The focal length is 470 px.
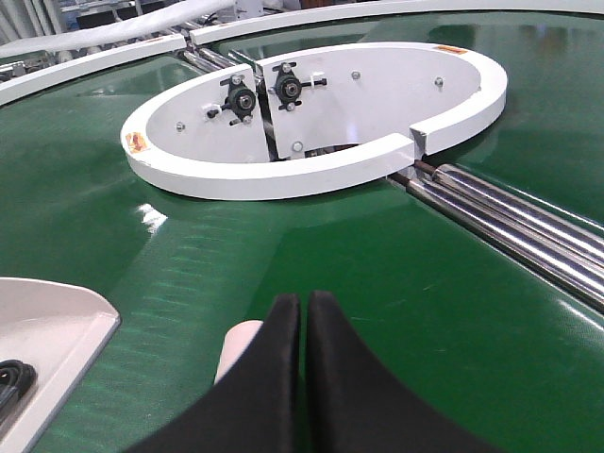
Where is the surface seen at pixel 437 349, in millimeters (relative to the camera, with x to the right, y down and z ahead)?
(104, 106, 357)

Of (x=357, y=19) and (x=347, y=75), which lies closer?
(x=347, y=75)

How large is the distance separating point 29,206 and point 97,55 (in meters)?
0.824

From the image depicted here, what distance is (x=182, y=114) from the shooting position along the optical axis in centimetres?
91.0

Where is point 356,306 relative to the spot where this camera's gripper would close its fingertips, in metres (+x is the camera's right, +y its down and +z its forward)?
(0.048, 0.054, 0.288)

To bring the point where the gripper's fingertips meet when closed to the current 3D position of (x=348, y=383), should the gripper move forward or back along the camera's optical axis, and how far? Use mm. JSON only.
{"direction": "back", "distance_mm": 41}

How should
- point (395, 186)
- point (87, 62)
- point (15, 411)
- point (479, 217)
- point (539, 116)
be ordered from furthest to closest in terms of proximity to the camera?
point (87, 62), point (539, 116), point (395, 186), point (479, 217), point (15, 411)

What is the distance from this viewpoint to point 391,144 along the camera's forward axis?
0.581 meters

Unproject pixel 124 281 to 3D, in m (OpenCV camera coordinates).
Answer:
(-0.183, 0.074, 0.485)

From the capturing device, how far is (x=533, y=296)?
38.9 cm

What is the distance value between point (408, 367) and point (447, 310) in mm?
68

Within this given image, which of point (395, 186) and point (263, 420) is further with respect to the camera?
point (395, 186)

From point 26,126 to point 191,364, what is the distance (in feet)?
2.713

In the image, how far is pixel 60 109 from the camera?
1.066 metres

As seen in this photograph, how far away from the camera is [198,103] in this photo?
0.946 metres

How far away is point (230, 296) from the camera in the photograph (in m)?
0.443

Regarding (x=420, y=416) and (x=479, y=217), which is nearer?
(x=420, y=416)

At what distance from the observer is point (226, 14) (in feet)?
6.096

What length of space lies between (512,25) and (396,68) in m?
0.404

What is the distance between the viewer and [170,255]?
51.3cm

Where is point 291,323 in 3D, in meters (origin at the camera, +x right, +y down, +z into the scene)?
(-0.002, 0.025, 0.104)

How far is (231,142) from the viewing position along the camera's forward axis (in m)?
1.028

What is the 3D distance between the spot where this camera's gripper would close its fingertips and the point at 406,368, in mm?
254

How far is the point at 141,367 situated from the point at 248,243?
0.568 feet

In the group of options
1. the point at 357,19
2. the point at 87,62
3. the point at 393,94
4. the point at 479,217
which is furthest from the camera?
the point at 357,19

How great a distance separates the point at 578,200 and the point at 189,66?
3.379 ft

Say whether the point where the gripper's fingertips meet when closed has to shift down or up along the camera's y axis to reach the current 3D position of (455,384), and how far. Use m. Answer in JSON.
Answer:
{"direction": "down", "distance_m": 0.092}
